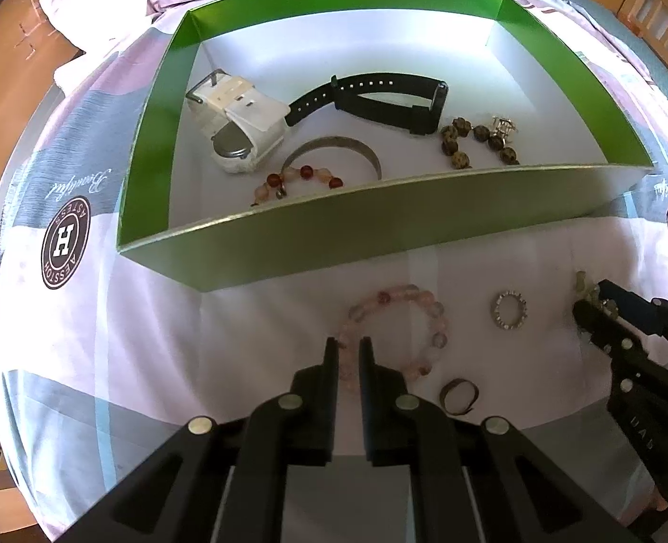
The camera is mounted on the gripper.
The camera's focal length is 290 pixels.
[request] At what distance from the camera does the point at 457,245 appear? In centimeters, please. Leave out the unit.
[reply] 14.7
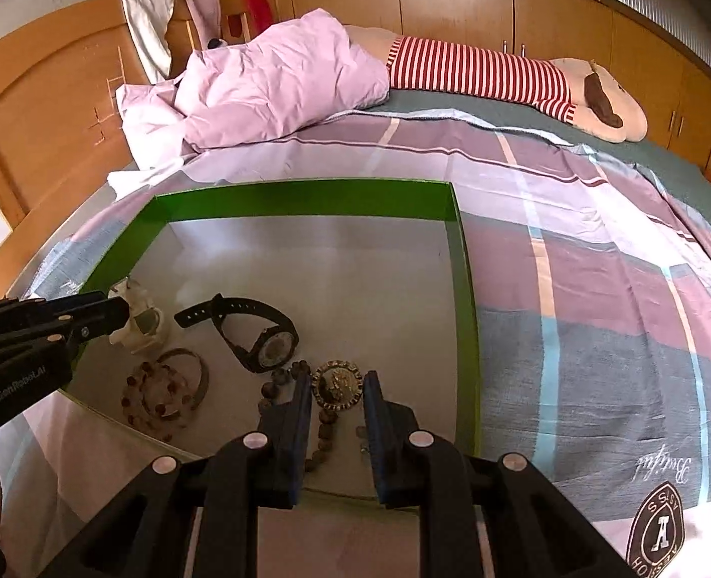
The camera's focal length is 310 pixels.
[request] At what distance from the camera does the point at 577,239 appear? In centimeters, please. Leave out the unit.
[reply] 26.7
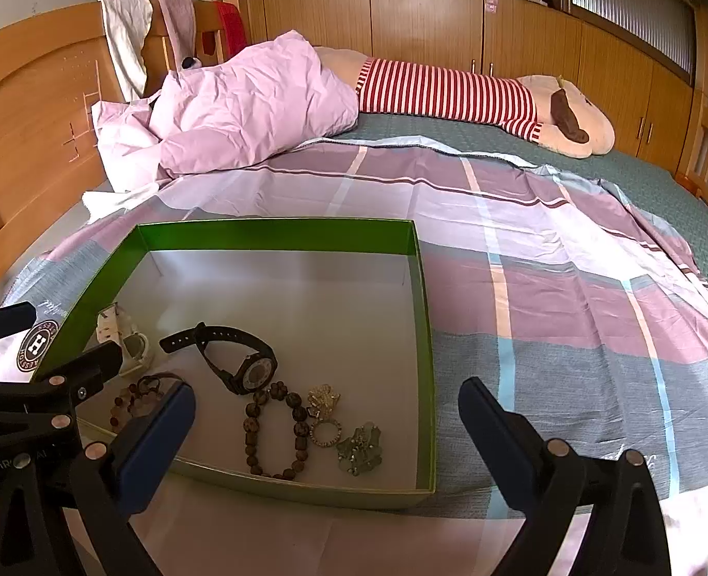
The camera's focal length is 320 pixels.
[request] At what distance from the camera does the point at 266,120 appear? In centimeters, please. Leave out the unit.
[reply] 50.3
